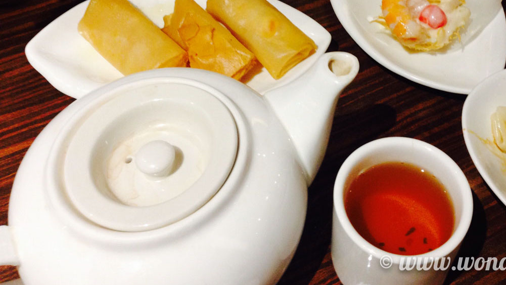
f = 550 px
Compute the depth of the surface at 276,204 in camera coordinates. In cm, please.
26.0 centimeters
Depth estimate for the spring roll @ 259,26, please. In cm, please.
40.3 centimeters
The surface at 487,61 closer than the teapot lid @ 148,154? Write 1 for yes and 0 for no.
0
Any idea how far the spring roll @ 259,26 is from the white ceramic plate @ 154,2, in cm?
8.9 centimeters
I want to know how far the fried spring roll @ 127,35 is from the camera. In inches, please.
15.2 inches
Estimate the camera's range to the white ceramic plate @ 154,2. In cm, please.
42.4 centimeters
